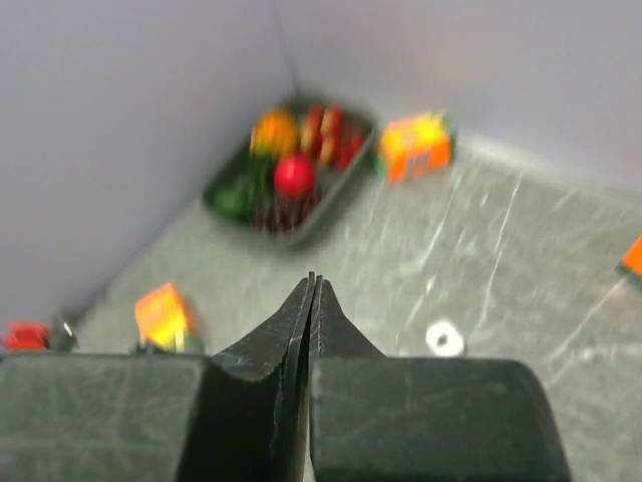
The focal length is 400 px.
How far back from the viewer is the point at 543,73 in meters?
0.60

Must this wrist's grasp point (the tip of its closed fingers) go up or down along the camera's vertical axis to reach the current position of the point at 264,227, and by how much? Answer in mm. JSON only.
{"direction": "up", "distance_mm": 39}

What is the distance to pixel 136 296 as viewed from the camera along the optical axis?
73.7 centimetres

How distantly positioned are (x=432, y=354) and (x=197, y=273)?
0.44 meters

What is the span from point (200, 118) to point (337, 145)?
288 mm

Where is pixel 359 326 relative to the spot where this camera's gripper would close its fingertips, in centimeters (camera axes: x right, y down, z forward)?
(5.5, 12.0, 47.3)

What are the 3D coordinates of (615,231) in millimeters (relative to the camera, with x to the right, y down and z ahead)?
(460, -12, 625)

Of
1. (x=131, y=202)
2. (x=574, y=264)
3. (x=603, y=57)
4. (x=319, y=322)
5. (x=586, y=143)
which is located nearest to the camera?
(x=319, y=322)

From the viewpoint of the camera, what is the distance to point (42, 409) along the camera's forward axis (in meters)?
0.03

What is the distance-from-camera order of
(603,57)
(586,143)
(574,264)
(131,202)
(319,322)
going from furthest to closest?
(131,202) → (586,143) → (574,264) → (603,57) → (319,322)

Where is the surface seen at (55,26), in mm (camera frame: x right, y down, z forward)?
(-383, -298, 549)

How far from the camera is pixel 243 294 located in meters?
0.69

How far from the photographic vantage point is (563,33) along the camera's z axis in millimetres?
544

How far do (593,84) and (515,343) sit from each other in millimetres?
396

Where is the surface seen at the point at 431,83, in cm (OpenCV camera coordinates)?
(19.5, -29.3, 74.2)

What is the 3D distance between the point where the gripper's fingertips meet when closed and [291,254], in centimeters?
57.4

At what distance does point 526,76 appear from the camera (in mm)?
624

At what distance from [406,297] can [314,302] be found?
1.771ft

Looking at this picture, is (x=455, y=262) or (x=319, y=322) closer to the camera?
(x=319, y=322)

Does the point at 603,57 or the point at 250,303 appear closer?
the point at 603,57

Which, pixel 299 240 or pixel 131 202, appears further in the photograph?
pixel 131 202

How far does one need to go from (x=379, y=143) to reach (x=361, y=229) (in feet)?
0.57

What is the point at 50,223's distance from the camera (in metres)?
0.65

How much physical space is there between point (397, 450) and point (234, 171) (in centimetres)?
82.3

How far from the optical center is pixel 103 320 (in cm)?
72.1

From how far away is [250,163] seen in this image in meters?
0.78

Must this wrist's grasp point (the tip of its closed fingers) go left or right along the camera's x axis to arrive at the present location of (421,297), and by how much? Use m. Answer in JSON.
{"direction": "right", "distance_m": 0.154}
